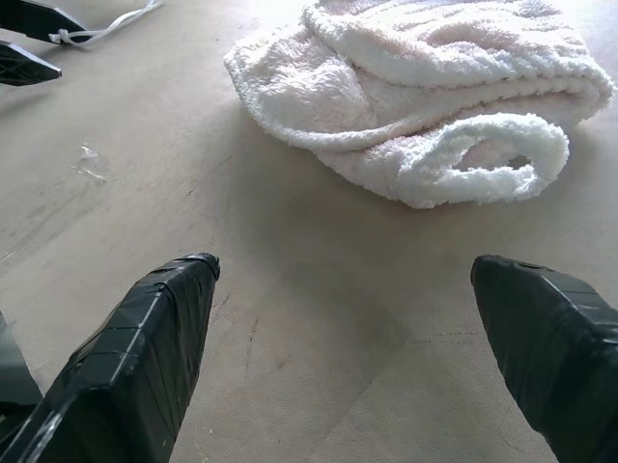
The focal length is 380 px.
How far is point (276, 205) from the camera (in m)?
0.151
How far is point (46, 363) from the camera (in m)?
0.131
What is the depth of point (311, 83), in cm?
15.4
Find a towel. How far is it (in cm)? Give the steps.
Location: (417, 96)
Endpoints: (243, 104), (605, 104)
Apparent size = 605 − 243 = 362 px
True size ≈ 14.2 cm
Depth = focal length × true size ÷ apparent size = 380 × 14.2 ÷ 362 = 14.9 cm
